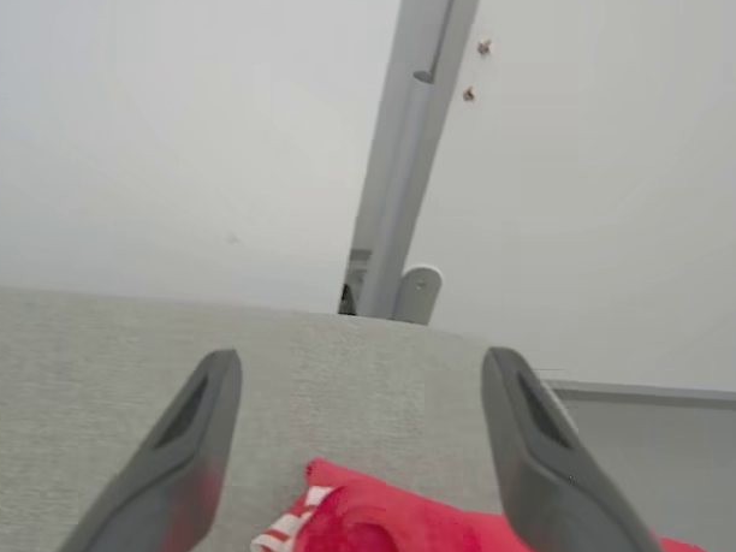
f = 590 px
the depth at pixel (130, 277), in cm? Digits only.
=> 50.0
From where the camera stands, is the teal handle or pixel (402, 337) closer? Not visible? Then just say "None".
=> None
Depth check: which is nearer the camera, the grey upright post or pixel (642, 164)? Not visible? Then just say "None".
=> grey upright post
